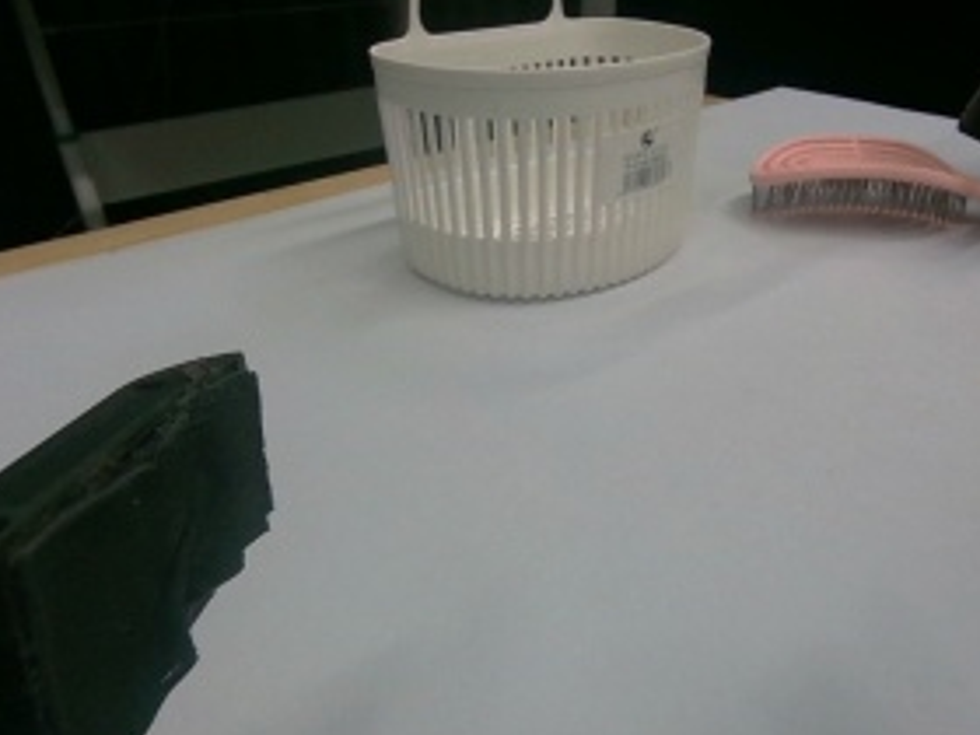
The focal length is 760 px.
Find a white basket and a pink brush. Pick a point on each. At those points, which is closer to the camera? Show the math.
White basket: at (537, 113), depth ≈ 29.6 cm
Pink brush: at (834, 173), depth ≈ 41.2 cm
Comparison: 29.6 < 41.2
Closer: white basket
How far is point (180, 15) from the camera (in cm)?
163.7
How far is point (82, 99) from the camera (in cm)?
156.8
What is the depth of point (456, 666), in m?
0.181
